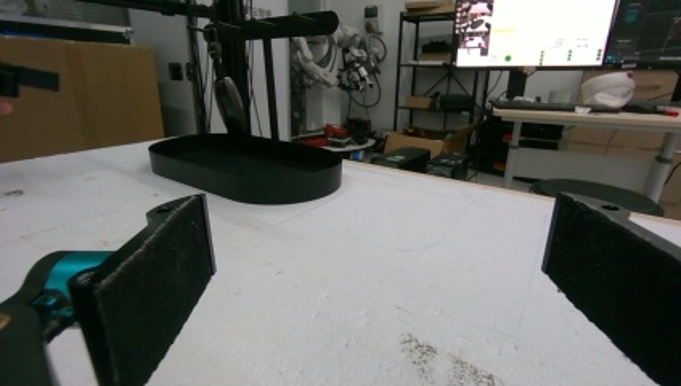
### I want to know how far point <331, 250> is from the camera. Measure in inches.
Approx. 10.9in

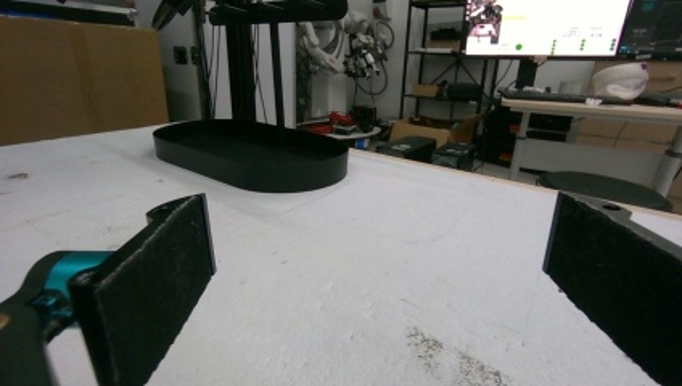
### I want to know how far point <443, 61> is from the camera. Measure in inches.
Approx. 123.7in

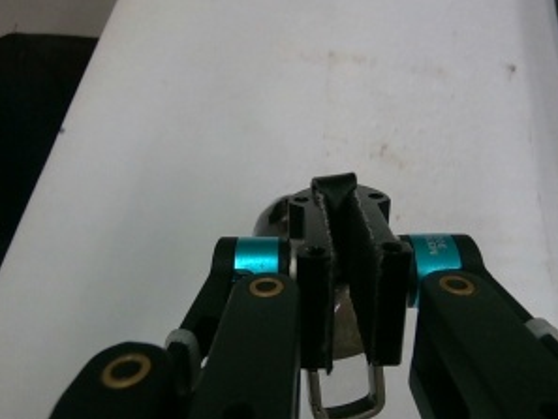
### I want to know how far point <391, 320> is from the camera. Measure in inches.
Approx. 3.2in

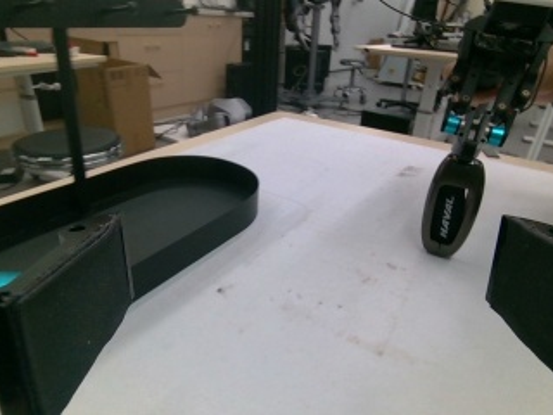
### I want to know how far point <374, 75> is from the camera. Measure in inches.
Approx. 163.6in

